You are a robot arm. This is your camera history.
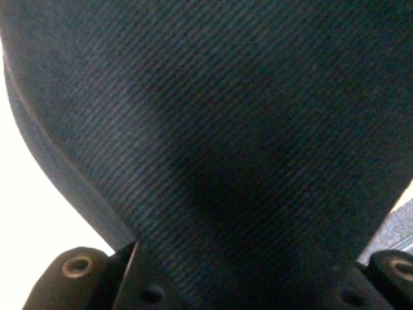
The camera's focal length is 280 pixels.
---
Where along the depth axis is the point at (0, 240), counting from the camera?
Approx. 25.5 cm
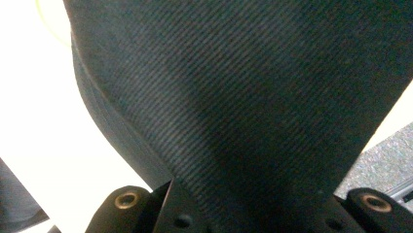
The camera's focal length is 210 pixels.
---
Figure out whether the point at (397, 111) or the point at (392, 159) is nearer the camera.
The point at (397, 111)
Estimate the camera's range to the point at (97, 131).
Approx. 30.9 cm
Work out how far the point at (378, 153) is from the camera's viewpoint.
Approx. 101.1 cm
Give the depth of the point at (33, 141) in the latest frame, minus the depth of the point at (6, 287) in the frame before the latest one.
4.4 cm
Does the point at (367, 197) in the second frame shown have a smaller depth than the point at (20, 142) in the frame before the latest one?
Yes
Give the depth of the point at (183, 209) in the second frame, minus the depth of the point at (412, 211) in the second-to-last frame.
-102.8 cm
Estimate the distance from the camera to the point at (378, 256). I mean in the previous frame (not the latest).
Approx. 6.8 cm
